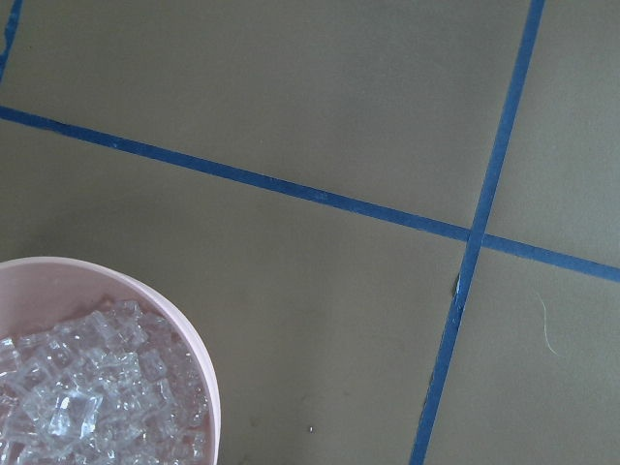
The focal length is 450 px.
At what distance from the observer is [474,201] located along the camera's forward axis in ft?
1.11

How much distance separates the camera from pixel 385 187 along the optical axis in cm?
34.4

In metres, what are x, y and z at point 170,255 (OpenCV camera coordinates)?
(-0.110, 0.019, 0.350)

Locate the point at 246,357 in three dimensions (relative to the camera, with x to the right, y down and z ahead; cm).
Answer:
(-5.0, 9.8, 34.4)

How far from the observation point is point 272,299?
0.34m

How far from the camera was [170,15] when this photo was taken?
1.173 ft

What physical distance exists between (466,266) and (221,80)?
9.38 inches

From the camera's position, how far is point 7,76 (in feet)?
1.19

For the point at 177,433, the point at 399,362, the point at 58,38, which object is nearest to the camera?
the point at 177,433

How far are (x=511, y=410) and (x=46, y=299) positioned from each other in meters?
0.35

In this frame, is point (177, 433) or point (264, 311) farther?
point (264, 311)

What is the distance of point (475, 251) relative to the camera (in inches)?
13.32

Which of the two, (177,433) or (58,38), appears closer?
(177,433)

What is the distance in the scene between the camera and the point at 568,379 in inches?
13.06

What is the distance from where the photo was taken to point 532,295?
0.34 m

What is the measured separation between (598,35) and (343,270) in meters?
0.26

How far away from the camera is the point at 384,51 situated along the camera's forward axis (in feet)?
1.14

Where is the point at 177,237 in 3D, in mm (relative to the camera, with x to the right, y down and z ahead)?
(-104, 5, 351)

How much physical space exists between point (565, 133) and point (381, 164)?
14.0 centimetres

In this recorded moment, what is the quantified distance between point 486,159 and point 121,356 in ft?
0.98

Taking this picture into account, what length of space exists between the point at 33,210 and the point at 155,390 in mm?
179

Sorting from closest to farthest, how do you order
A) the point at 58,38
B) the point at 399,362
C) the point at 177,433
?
the point at 177,433 → the point at 399,362 → the point at 58,38
